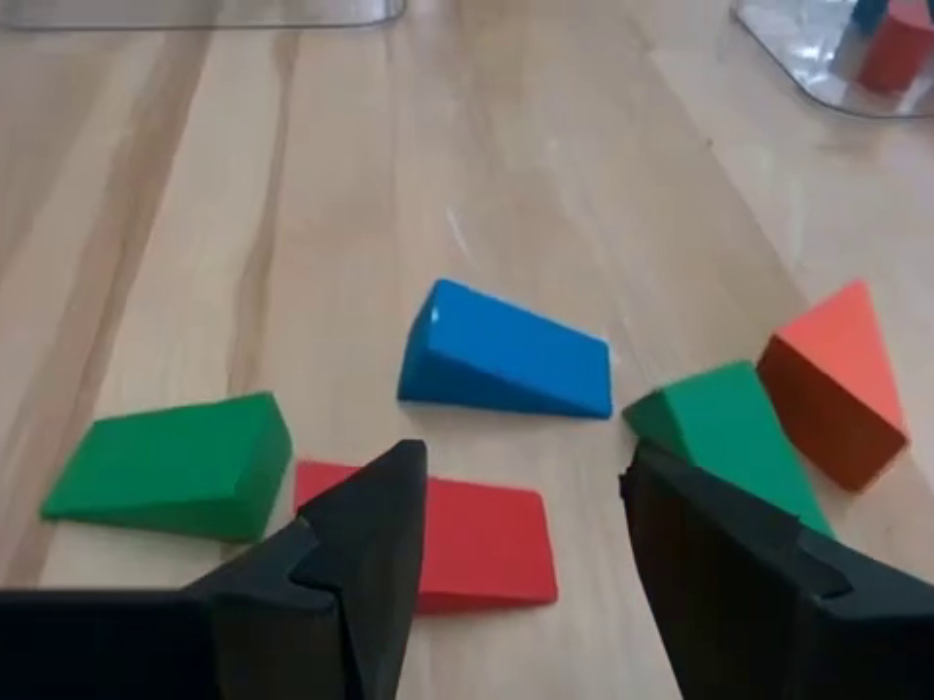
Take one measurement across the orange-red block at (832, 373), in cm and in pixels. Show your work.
Physical size ≈ 4.6 cm
Opposite edges: (805, 314), (879, 475)
Size in the image = √((879 − 805)² + (475 − 314)²) = 177 px
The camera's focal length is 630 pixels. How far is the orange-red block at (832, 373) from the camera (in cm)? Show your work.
Depth = focal length × physical size / size in the image = 630 × 4.6 / 177 = 16.4 cm
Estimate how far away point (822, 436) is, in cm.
17.0
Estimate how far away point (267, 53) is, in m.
0.34
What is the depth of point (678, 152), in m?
0.28
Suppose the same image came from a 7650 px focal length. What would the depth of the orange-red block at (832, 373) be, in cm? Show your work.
Depth = focal length × physical size / size in the image = 7650 × 4.6 / 177 = 198.8 cm
